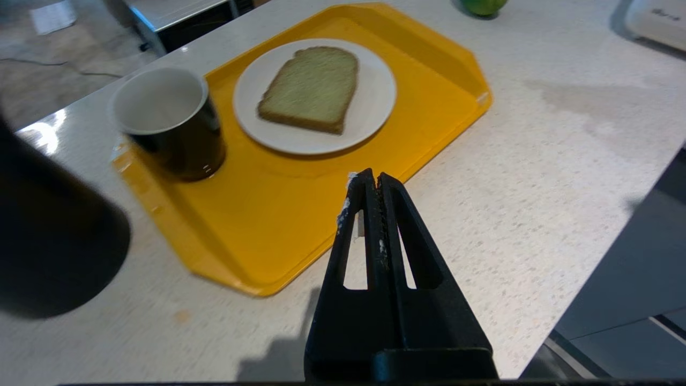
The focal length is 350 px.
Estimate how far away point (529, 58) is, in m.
0.50
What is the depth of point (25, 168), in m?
0.24
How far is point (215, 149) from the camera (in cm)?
37.9
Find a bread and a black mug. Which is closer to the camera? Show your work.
Bread: pixel (308, 95), depth: about 42.3 cm
Black mug: pixel (163, 114), depth: about 37.8 cm
Depths: 37.8 < 42.3
Closer: black mug
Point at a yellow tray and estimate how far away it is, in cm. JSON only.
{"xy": [246, 221], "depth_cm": 36.8}
